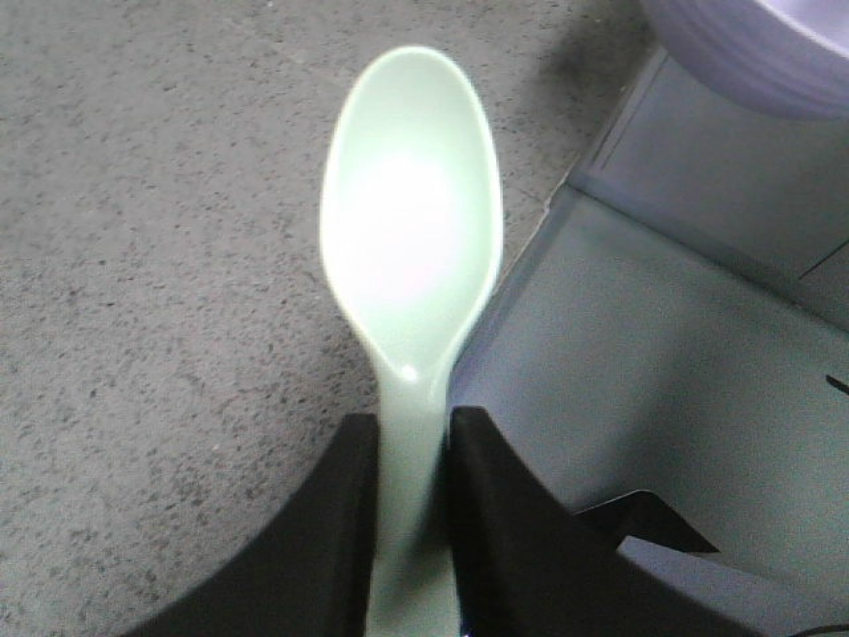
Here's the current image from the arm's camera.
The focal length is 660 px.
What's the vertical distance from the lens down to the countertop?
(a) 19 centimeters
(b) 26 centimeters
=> (b) 26 centimeters
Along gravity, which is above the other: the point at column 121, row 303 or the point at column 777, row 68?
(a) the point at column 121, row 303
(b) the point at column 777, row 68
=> (b) the point at column 777, row 68
